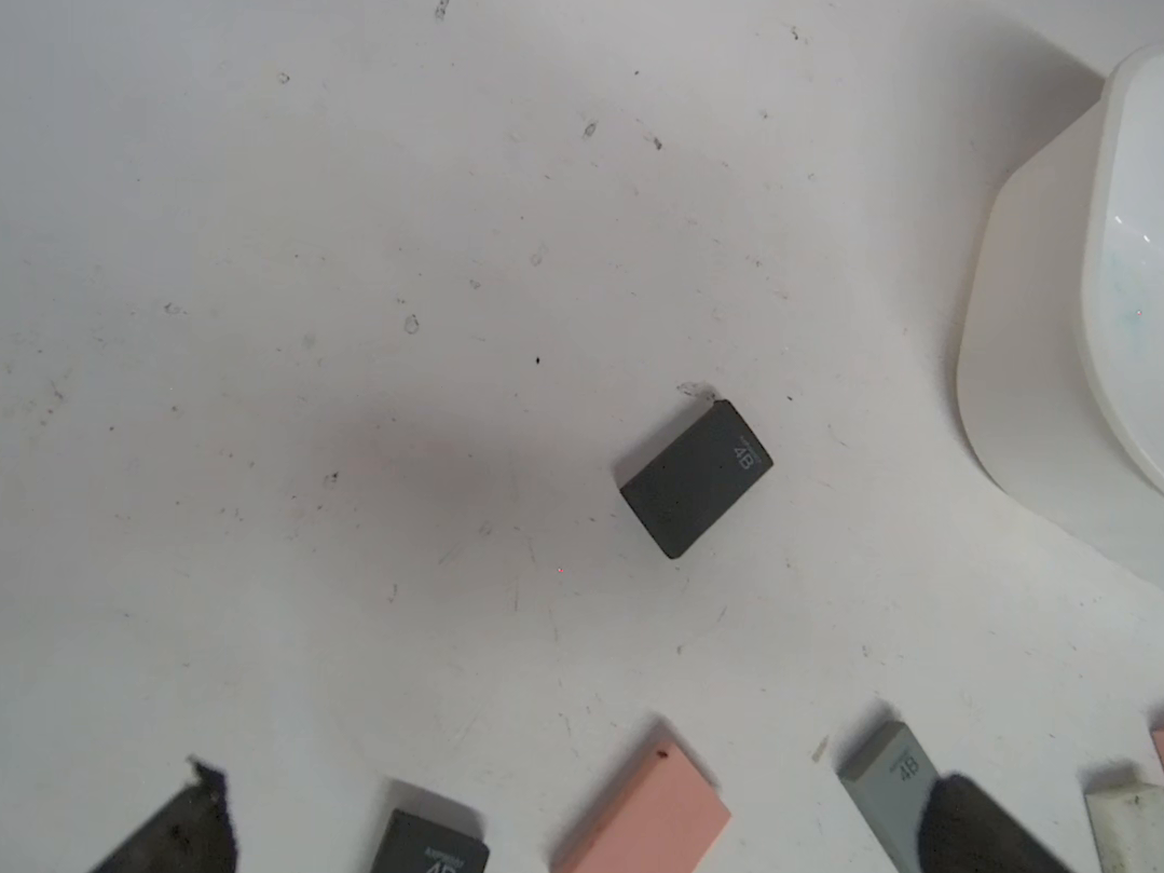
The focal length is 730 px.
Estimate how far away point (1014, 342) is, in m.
0.229
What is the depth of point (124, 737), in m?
0.171
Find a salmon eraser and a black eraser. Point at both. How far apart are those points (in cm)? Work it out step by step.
Salmon eraser: at (625, 865), depth ~ 18.5 cm
Black eraser: at (704, 471), depth ~ 22.0 cm
Offset across the image ~ 9.5 cm
Depth offset = 22.0 - 18.5 = 3.5 cm
Distance = sqrt(offset across the image**2 + depth offset**2) = sqrt(9.5**2 + 3.5**2) = 10.1 cm
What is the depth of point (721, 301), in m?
0.249
